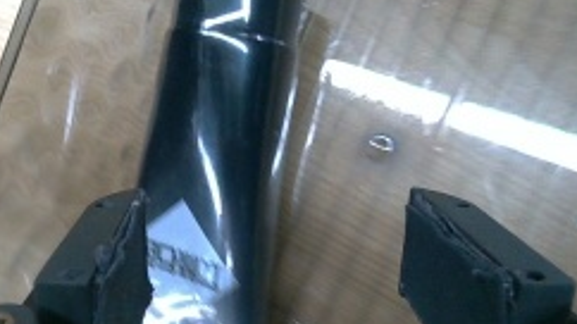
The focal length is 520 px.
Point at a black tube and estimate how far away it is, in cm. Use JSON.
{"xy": [230, 70], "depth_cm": 14.5}
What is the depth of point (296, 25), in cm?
15.1
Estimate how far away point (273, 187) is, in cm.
15.6
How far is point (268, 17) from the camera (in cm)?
14.4
